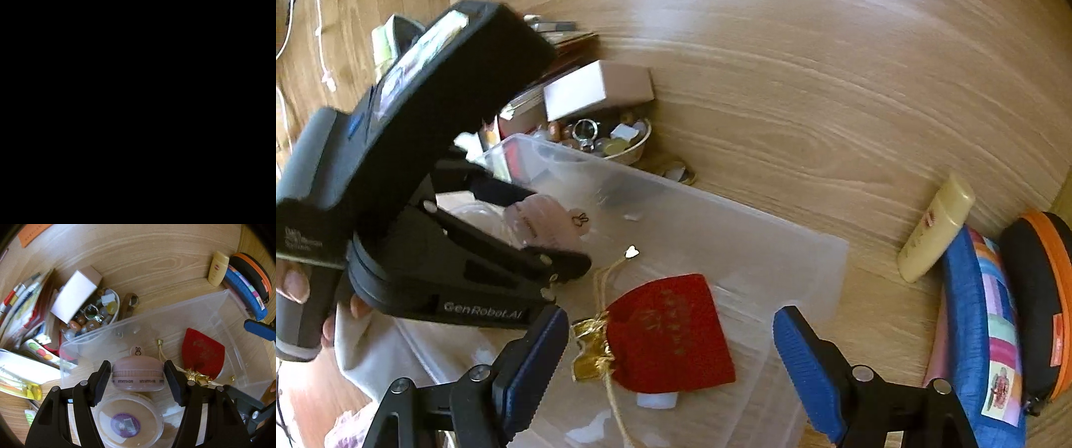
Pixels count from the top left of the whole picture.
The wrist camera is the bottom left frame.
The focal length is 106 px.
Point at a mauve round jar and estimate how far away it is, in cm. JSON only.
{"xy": [138, 377], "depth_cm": 8.9}
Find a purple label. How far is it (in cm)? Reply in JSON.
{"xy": [128, 418], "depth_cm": 7.4}
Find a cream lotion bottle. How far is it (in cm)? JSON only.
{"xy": [218, 269], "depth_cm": 16.9}
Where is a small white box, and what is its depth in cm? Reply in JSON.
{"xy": [76, 298], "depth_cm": 10.6}
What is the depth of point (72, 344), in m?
0.11
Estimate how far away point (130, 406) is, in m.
0.08
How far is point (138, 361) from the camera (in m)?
0.10
